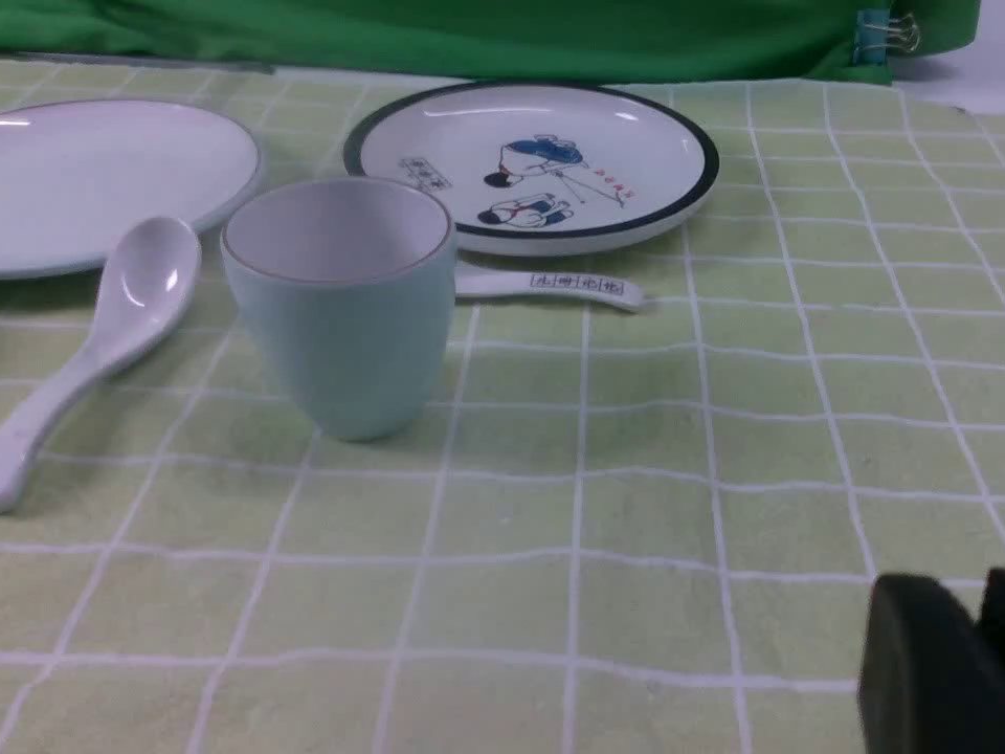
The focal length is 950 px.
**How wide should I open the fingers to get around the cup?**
2.6 inches

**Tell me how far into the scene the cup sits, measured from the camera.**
11.2 inches

